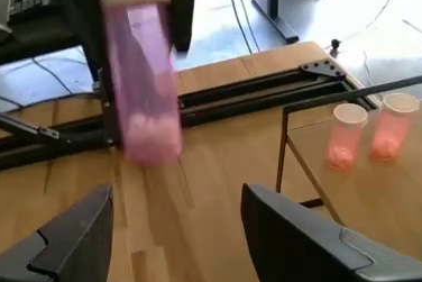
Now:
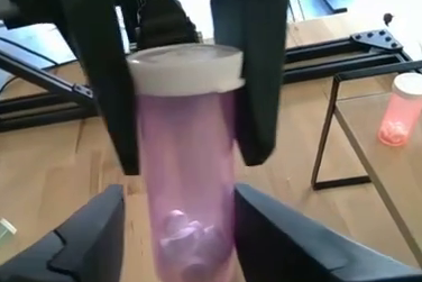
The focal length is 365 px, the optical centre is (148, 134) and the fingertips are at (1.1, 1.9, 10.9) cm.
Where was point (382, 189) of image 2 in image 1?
[333, 210]
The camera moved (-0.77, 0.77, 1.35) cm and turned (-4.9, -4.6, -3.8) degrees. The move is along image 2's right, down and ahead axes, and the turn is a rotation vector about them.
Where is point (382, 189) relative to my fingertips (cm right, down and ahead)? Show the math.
In image 1: (333, 210)
Lens distortion: small
With the camera's turn undone = (333, 210) rotated by (4.9, 4.6, 3.8) degrees = (363, 194)
Disparity in x = 363 − 382 = -19 px
Pixels from centre = 363 − 148 = 215 px
Depth = (focal length × move right − pixels from centre × move ahead) ÷ disparity = (365 × (-0.77) − 215 × 1.35) ÷ (-19) = (-281.05 − 290.25) ÷ (-19) = -571.3 ÷ (-19) = 30.1 cm
Right of the camera ≈ 19.5 cm
Down from the camera ≈ 4.5 cm
From the fingertips = (right, down, depth) − fingertips = (19.5, 4.5, 30.1) − (1.1, 1.9, 10.9) = (18.4, 2.6, 19.2) cm
Between the fingers? no
